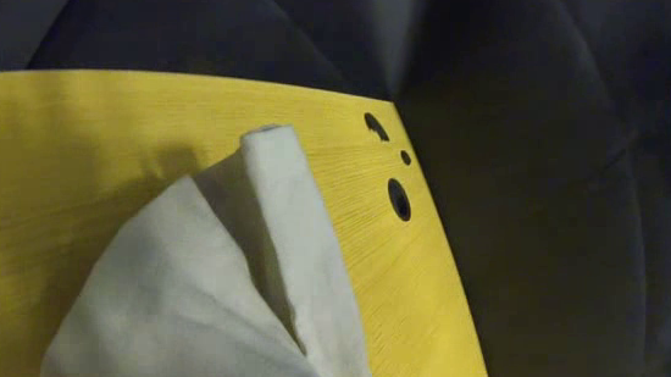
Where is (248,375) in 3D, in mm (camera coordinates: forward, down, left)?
(99, 61, 25)

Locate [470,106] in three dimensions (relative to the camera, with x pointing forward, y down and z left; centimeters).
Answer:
(50.6, -13.1, -18.5)

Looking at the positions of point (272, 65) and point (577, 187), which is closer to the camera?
point (577, 187)

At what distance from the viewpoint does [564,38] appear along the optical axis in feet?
1.228

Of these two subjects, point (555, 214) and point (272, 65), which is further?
point (272, 65)

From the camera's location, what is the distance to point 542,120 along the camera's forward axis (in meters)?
0.428

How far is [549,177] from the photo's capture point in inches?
17.28

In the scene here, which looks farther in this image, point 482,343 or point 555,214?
point 482,343

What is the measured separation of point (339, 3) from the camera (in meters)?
0.509

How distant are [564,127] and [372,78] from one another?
30.4 centimetres

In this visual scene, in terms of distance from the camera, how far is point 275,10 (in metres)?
0.511

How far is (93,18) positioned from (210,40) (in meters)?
0.162

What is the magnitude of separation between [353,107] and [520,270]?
1.098ft

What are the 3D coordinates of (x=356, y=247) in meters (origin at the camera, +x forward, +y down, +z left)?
(0.330, 0.057, -0.019)

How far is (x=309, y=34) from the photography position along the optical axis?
545 millimetres

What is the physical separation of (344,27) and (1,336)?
572mm

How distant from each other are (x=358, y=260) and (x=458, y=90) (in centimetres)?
33.2

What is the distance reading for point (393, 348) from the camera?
325 mm

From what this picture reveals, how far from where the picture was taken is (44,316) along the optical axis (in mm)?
101

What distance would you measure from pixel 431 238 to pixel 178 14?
0.478 m

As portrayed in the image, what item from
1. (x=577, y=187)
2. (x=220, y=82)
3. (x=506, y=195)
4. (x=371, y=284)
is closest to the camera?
(x=220, y=82)

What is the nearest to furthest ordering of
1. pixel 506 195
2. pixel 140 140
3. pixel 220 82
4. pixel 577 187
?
pixel 140 140
pixel 220 82
pixel 577 187
pixel 506 195

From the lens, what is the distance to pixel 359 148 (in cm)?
41.5
